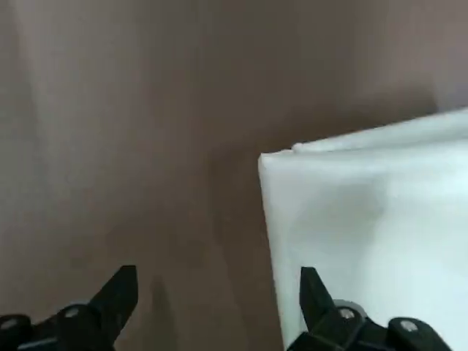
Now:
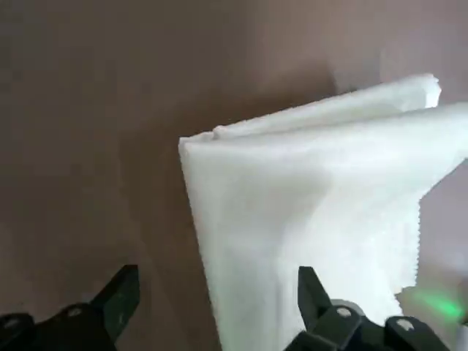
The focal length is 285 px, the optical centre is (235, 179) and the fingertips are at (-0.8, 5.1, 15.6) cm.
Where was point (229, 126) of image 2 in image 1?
[308, 144]
